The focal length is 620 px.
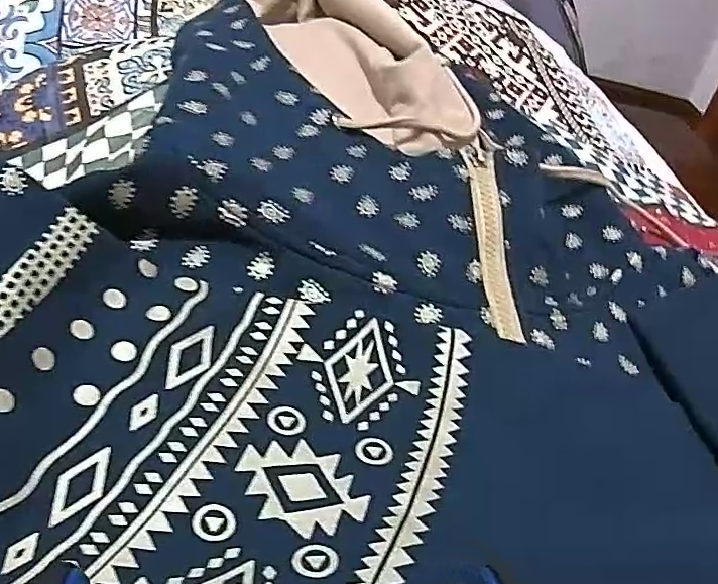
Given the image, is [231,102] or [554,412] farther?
[231,102]

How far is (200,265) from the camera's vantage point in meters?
0.232

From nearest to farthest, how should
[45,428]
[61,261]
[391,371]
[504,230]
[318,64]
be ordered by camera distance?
1. [45,428]
2. [61,261]
3. [391,371]
4. [504,230]
5. [318,64]

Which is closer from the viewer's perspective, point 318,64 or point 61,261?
point 61,261

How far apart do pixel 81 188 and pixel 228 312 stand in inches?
2.95

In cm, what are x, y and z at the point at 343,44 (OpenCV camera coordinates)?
(-0.6, -15.6, 36.7)

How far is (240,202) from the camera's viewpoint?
9.39 inches

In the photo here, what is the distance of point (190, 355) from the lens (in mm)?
199

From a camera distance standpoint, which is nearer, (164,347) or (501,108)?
(164,347)

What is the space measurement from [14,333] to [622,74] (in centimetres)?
216.9

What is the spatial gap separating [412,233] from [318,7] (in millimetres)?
242

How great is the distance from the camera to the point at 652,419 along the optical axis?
24.1 cm

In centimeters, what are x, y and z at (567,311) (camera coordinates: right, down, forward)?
(9.8, 0.6, 27.9)

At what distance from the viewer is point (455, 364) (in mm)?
228

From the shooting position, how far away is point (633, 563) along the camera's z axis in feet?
0.543

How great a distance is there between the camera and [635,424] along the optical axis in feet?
0.765

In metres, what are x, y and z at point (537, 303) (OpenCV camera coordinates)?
(0.081, 0.003, 0.273)

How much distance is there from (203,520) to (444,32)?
1.634 ft

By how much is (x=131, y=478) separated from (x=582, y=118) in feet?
1.739

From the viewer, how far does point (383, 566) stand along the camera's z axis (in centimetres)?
15.0

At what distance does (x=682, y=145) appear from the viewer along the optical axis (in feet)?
6.229

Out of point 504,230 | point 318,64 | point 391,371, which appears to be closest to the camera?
point 391,371

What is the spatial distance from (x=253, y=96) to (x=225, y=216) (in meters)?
0.094
